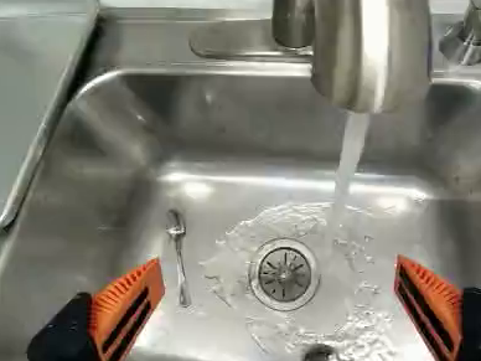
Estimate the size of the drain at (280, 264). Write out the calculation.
Physical size ~ 10.8 cm
Edges: (274, 239), (292, 309)
Size in pixels = sqrt((292 - 274)**2 + (309 - 239)**2) = 72 px
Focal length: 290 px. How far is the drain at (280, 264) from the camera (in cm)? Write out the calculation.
Distance = focal length * physical size / size in pixels = 290 * 10.8 / 72 = 43.5 cm
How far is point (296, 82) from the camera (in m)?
0.322
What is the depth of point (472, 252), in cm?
35.8
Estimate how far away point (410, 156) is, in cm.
39.9
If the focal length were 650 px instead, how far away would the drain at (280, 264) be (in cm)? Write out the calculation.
Distance = focal length * physical size / size in pixels = 650 * 10.8 / 72 = 97.5 cm
